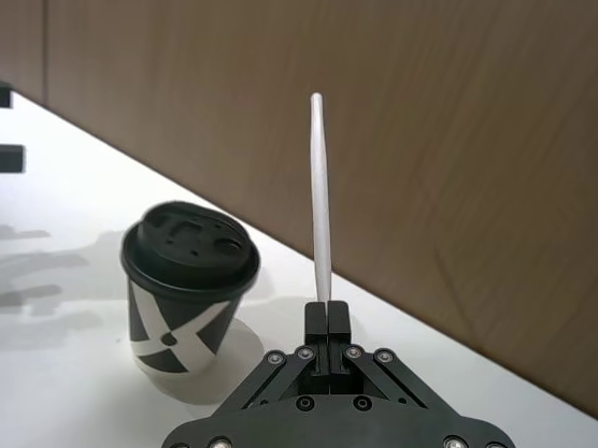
Work out how far the cup at (190, 286) is from the camera's viewpoint. Use metres. No need to be exact. Number only.
0.24
For this image, determine the depth of point (385, 86). Use metres. No need to be exact. Number only.
0.38
Depth-wise, which is further back, point (487, 355) or point (158, 376)?
point (487, 355)
point (195, 214) or point (123, 45) nearer to camera
point (195, 214)
Estimate the distance between the camera and point (37, 425). Use metres. No need to be exact. Number only.
0.24
Compute the depth of point (294, 229) in camera coordinates. Use metres. No need to be exact. Number only.
0.48
What's the as-the-crow-flies distance from point (385, 86) to the cup at (190, 286) (metres)? No need to be exact. Number only.
0.26
